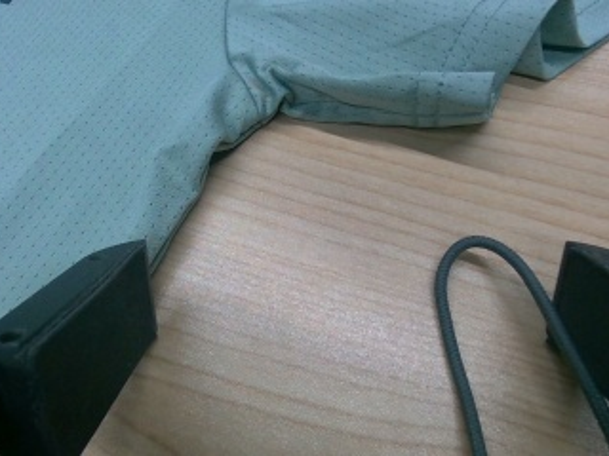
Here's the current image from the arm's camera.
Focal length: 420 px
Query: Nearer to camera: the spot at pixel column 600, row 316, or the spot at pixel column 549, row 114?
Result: spot at pixel column 600, row 316
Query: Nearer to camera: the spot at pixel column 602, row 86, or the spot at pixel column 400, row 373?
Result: spot at pixel column 400, row 373
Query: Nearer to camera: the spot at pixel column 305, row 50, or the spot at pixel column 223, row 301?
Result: spot at pixel column 223, row 301
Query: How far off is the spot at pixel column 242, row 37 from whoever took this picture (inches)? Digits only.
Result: 5.3
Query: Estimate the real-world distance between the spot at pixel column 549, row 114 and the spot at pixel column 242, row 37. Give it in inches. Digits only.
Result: 3.9
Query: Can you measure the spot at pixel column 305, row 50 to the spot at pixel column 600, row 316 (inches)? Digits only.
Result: 4.3
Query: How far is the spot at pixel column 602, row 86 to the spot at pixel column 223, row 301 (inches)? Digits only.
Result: 5.3
